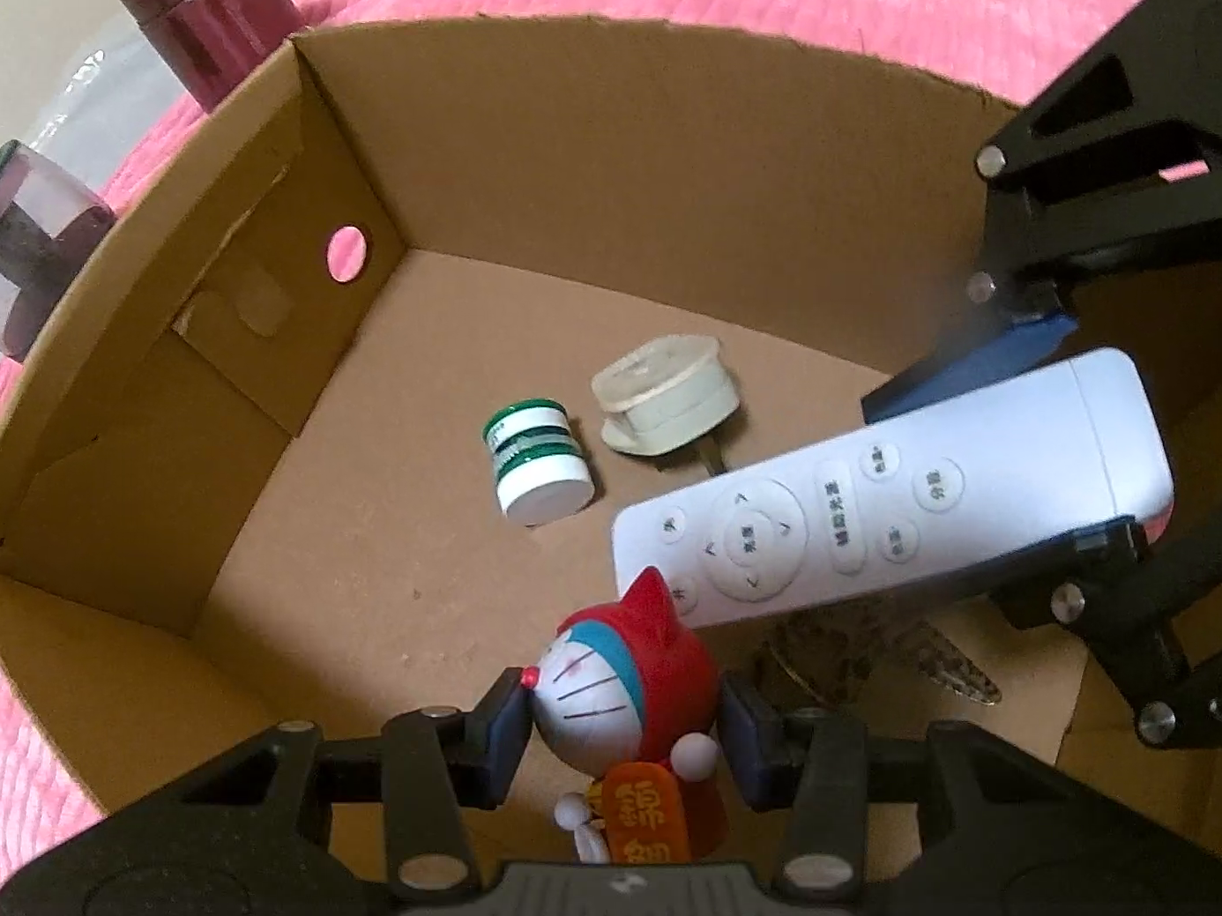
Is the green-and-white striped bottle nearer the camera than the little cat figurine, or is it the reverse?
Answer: the little cat figurine
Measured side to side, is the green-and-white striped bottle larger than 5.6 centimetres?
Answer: no
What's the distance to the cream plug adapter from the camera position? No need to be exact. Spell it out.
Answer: nineteen centimetres
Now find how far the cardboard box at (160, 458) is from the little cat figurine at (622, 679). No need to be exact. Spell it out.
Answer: eighteen centimetres
